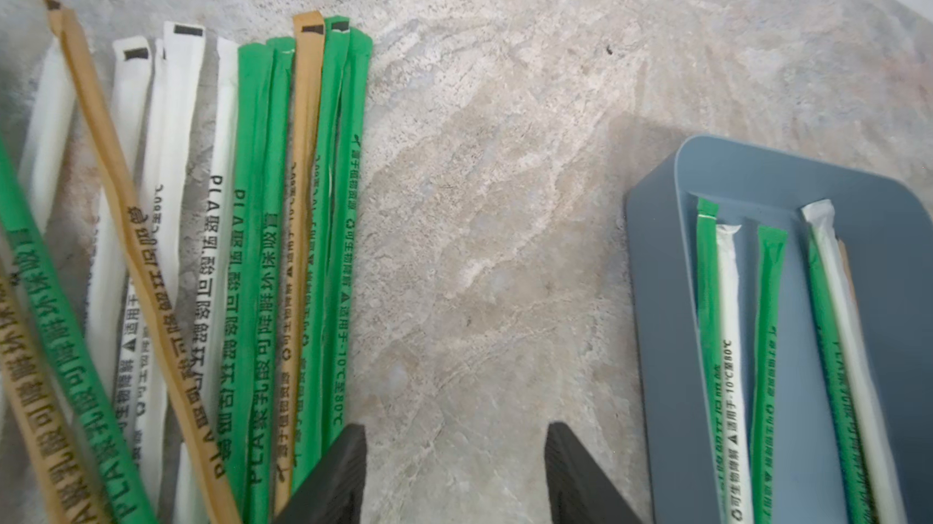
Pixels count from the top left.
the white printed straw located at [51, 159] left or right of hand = Left.
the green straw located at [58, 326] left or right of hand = Left.
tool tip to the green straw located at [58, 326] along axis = 2.8 cm.
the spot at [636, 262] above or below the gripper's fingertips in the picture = Above.
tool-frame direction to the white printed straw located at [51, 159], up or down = Up.
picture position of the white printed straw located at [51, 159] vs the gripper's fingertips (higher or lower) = Higher.
